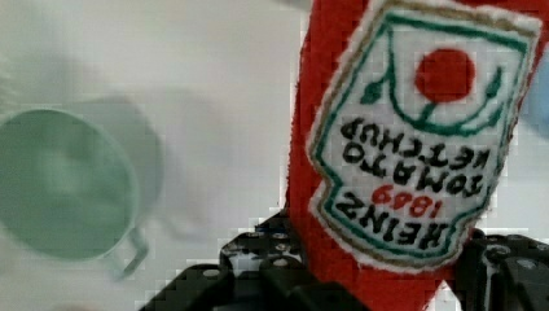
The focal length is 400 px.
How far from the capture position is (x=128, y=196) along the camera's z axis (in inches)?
13.33

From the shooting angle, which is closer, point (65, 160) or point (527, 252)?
point (527, 252)

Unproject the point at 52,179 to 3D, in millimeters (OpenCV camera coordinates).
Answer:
(-191, 24, 337)

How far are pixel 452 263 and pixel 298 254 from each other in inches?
1.91

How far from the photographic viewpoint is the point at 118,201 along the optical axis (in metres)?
0.34

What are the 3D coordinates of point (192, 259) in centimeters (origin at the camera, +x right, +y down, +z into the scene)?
(-7.5, 9.3, 34.1)

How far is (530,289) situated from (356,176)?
1.85 inches

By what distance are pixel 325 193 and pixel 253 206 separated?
0.24m

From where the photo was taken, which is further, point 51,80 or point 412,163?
point 51,80

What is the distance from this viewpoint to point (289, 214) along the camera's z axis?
0.13m

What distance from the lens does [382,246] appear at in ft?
0.38

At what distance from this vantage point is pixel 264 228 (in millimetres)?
134

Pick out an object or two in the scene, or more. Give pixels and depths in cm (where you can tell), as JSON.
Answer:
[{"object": "label", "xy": [414, 136]}, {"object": "green cup", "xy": [61, 195], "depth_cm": 33.8}]

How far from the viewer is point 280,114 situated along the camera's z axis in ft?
1.15

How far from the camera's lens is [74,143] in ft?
1.11

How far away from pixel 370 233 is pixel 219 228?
0.807ft

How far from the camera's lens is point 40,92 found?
13.49 inches

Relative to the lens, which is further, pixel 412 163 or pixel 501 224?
pixel 501 224
